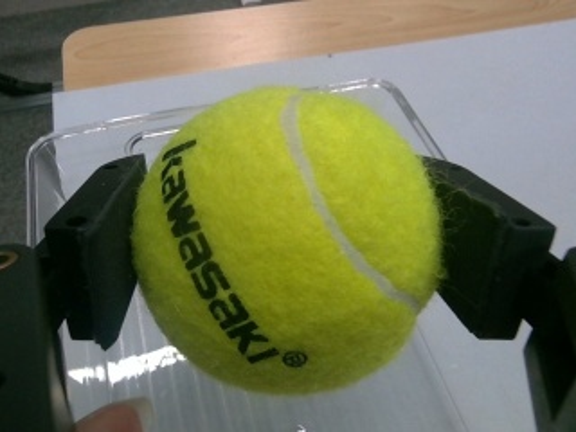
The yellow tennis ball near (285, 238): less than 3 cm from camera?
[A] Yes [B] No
B
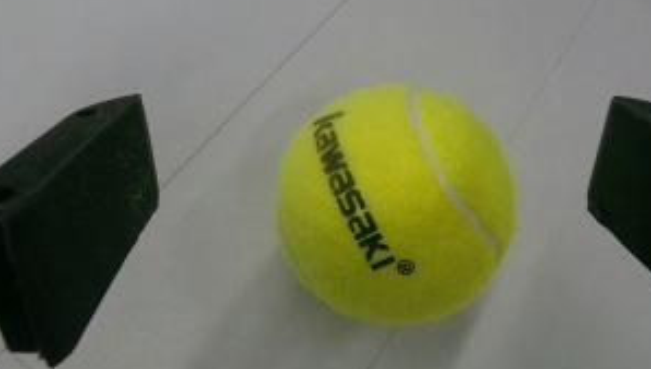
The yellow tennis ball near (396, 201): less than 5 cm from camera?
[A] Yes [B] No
B
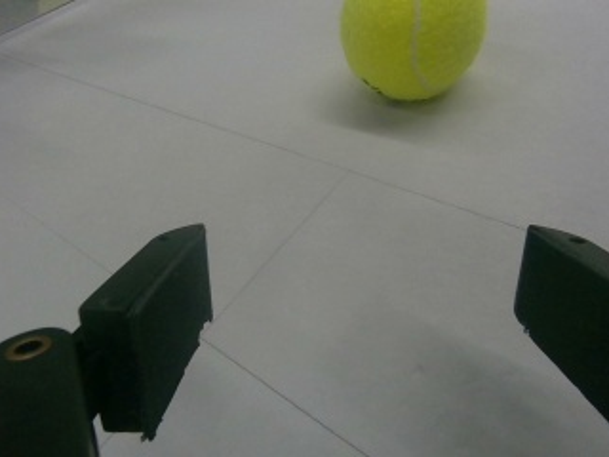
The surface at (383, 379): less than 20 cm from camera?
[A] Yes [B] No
A
